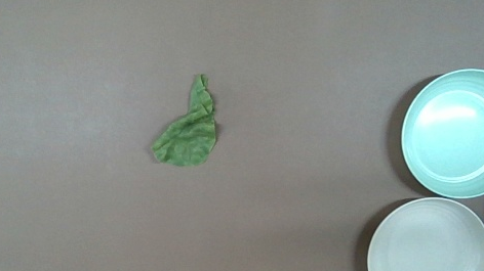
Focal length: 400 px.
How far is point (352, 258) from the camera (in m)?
0.652
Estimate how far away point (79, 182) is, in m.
0.635
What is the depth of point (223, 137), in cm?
63.0
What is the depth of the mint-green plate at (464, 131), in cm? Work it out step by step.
Physical size ≈ 19.8 cm
Edges: (464, 70), (464, 197)
Size in pixels = 197 - 70 = 127 px
Depth = focal length × physical size / size in pixels = 400 × 19.8 / 127 = 62.4 cm
